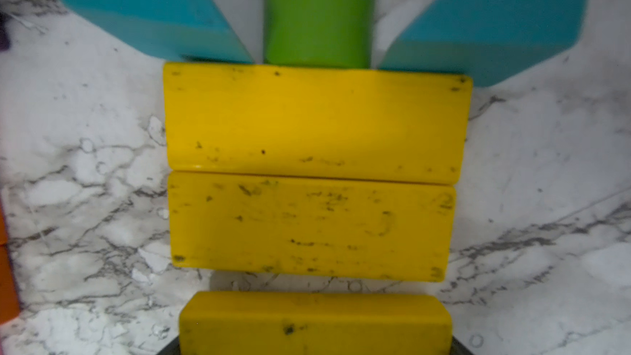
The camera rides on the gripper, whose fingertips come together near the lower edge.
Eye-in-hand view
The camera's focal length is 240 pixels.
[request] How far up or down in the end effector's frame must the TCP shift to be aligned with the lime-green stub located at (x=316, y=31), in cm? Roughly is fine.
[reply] 10 cm up
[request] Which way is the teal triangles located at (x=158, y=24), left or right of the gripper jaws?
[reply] Left
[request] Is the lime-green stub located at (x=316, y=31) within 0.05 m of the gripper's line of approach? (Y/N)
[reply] N
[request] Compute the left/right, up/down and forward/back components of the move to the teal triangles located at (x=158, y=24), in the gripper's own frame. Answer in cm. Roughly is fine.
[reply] 4 cm left, 10 cm up, 1 cm forward
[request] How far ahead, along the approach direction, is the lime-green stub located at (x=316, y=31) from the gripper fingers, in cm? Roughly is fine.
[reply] Around 2 cm
